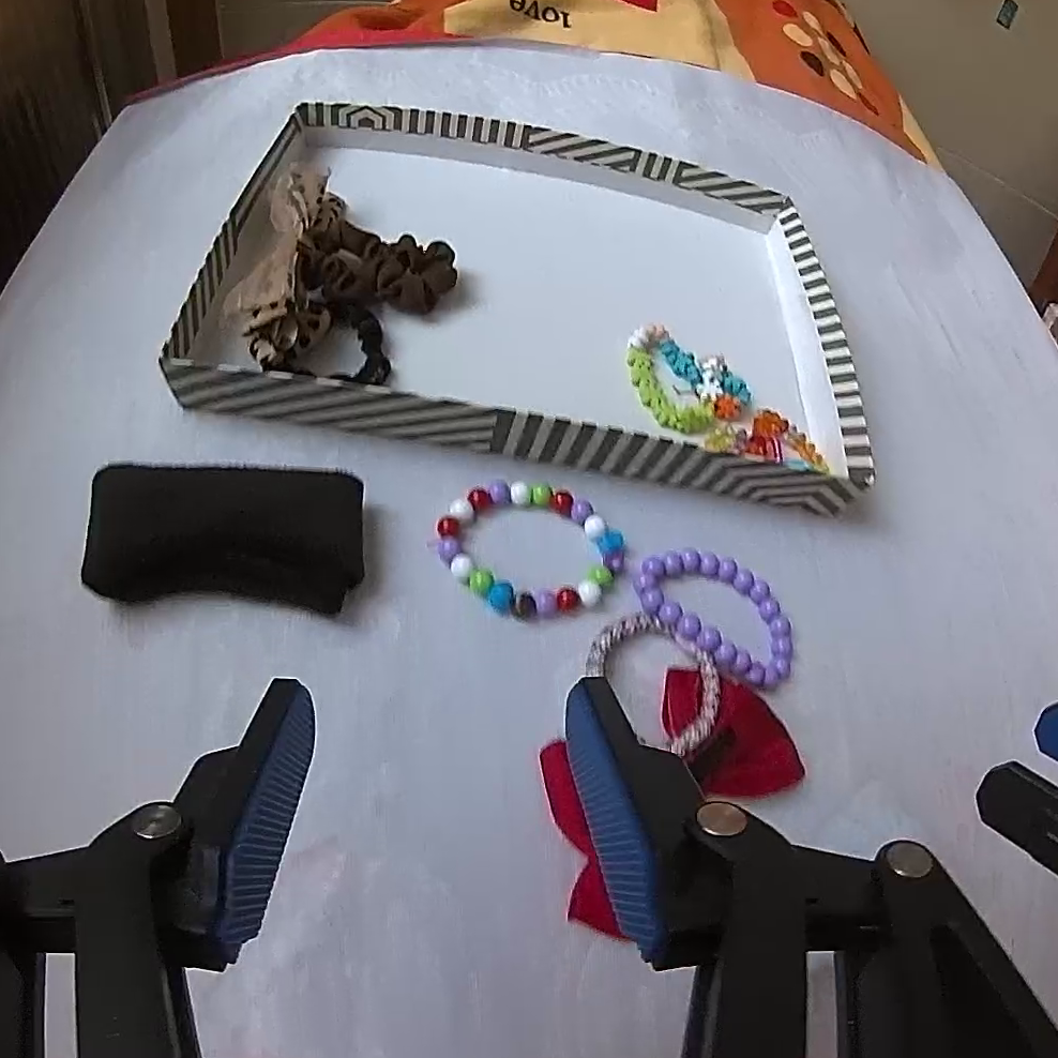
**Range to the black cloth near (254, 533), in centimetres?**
I'd estimate 23.4 centimetres.

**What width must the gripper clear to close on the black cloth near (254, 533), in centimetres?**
Approximately 4.8 centimetres.

